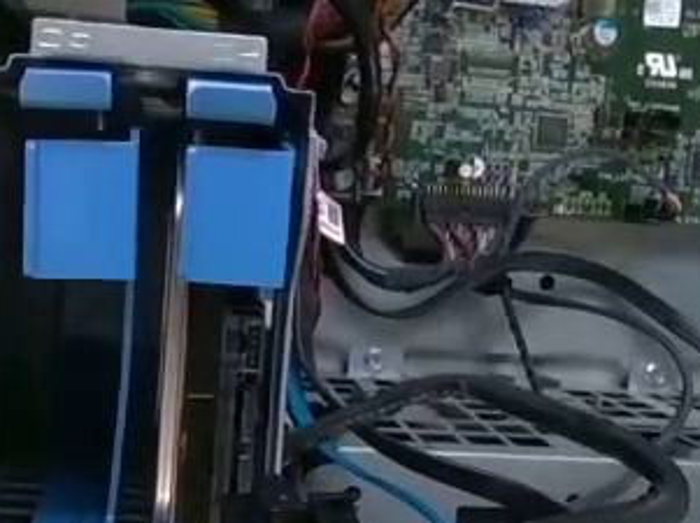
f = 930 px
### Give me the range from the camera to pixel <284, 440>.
It's 19.7 cm away.

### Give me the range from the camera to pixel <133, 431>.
It's 21.9 cm away.

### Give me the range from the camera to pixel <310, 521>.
It's 14.6 cm away.

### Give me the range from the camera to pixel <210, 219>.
It's 17.4 cm away.

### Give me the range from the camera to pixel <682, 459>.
It's 27.1 cm away.

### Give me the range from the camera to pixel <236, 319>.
It's 18.2 cm away.

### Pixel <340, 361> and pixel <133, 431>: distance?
That's roughly 12.5 cm.

